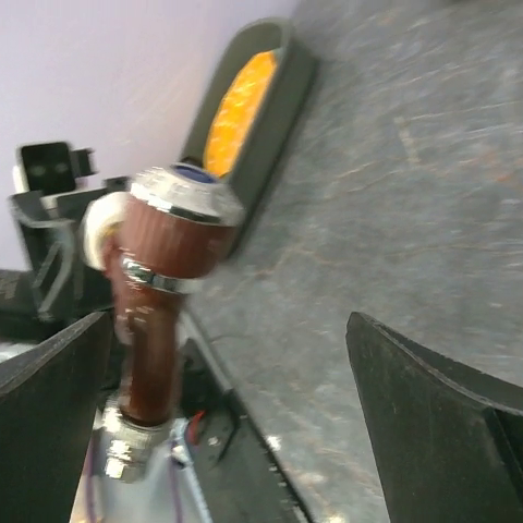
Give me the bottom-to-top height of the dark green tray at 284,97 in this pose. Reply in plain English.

It stands 6.1 centimeters high.

